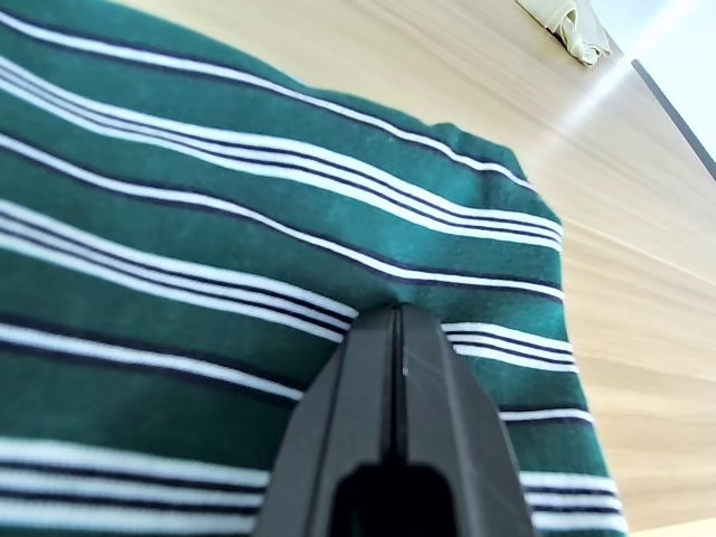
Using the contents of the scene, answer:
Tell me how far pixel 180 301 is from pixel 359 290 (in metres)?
0.04

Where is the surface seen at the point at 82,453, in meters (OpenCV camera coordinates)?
(-0.050, 0.030, 0.060)

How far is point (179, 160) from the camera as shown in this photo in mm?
90

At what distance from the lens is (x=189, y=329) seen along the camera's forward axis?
0.250 ft

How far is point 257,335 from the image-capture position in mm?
80

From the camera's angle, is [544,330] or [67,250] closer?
[67,250]

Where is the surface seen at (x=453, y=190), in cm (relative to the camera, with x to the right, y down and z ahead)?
(3.2, -3.5, 12.1)

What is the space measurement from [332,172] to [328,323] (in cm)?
4.7

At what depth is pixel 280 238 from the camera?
0.296 feet

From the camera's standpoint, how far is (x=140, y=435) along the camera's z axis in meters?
0.07

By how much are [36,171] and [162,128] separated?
31 millimetres

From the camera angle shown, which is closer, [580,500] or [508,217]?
[580,500]

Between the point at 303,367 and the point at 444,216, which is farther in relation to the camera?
the point at 444,216

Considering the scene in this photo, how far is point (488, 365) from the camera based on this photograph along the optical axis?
9.5 cm

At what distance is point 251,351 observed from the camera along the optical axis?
0.257ft

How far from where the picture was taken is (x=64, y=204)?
0.08 m

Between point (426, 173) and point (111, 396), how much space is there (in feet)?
0.35

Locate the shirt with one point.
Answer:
(573,29)
